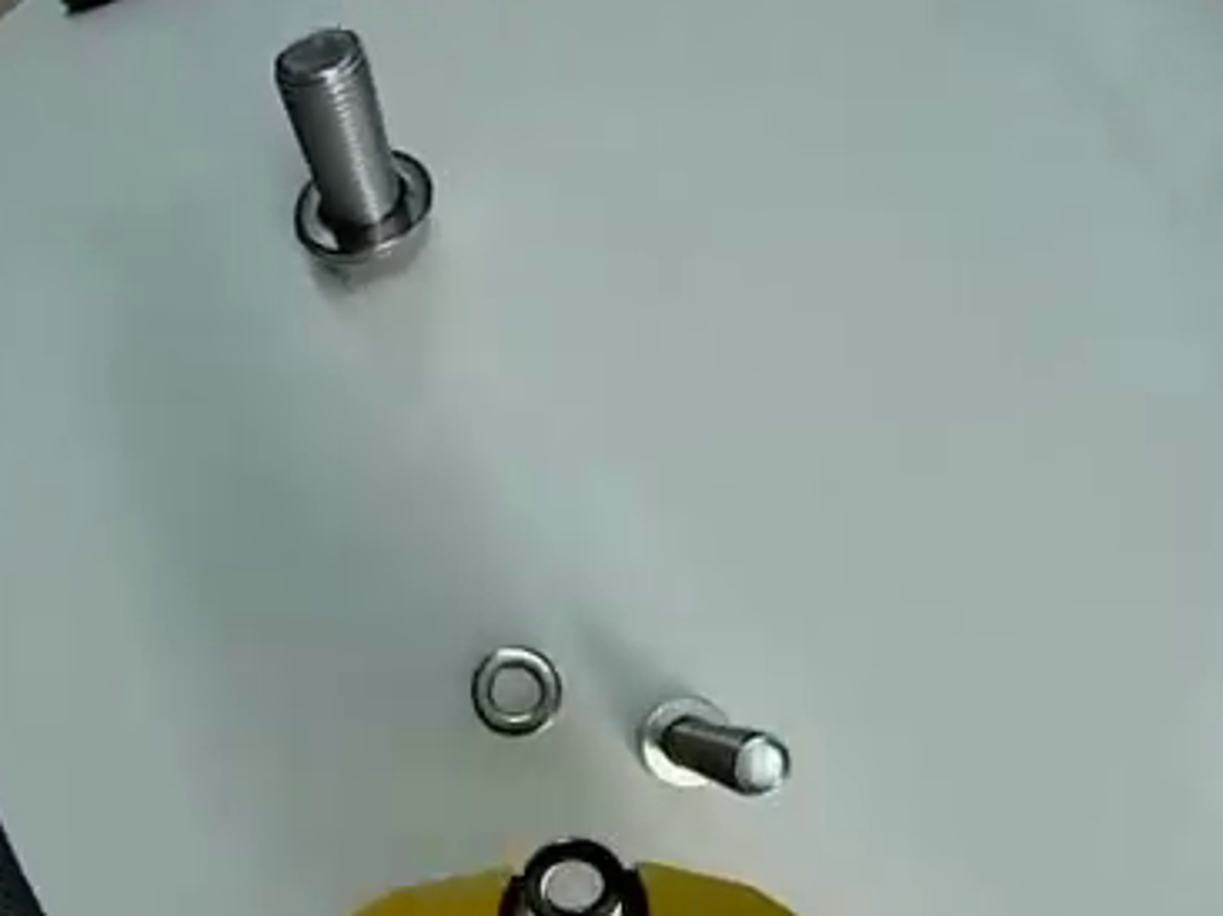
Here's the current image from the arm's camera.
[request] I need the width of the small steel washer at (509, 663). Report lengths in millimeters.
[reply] 20 mm
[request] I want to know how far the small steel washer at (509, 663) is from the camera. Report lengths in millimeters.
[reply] 158 mm
